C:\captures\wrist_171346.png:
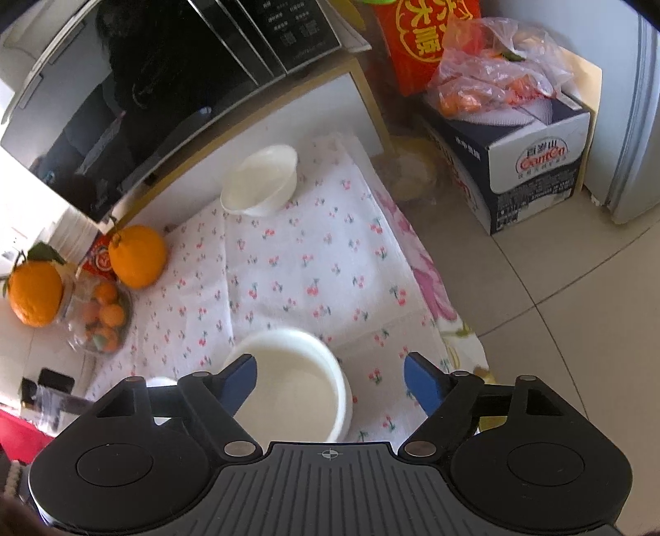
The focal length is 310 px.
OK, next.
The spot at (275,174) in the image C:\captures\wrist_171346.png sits 0.398 m from the camera.
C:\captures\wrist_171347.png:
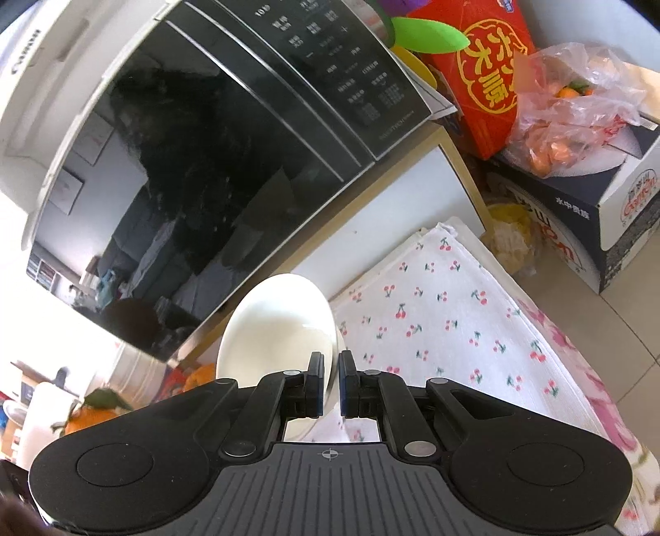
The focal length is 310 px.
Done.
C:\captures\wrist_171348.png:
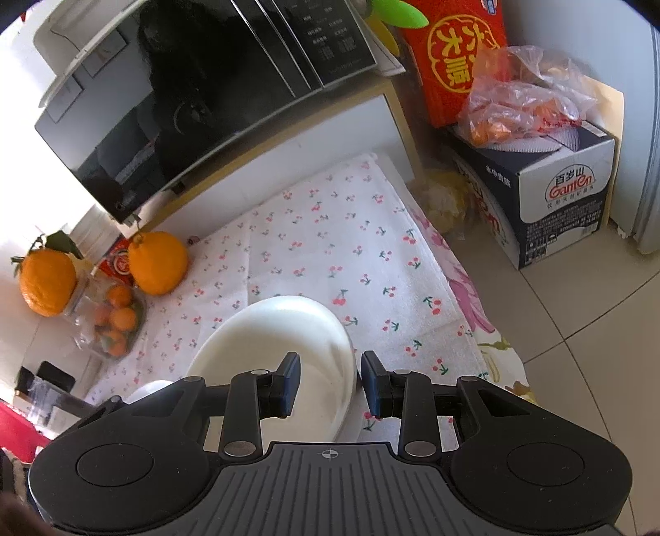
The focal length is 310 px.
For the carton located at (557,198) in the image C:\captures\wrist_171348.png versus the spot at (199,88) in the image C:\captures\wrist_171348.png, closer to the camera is the spot at (199,88) in the image C:\captures\wrist_171348.png.
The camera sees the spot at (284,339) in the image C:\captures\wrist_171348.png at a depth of 0.169 m.
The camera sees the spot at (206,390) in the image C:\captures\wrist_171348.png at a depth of 0.087 m.
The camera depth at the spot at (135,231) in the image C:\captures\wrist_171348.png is 0.483 m.
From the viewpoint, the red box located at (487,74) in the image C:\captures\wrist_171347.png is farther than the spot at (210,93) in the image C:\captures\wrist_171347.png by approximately 0.143 m.
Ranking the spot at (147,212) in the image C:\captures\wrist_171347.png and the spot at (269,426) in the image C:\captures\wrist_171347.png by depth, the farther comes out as the spot at (147,212) in the image C:\captures\wrist_171347.png.
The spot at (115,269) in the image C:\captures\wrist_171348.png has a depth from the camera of 0.433 m.
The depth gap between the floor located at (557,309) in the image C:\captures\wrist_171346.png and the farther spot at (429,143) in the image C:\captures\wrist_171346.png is 0.134 m.
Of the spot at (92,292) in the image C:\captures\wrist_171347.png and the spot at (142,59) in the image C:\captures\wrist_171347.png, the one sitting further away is the spot at (92,292) in the image C:\captures\wrist_171347.png.
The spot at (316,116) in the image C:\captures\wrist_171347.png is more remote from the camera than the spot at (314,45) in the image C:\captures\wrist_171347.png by 0.041 m.
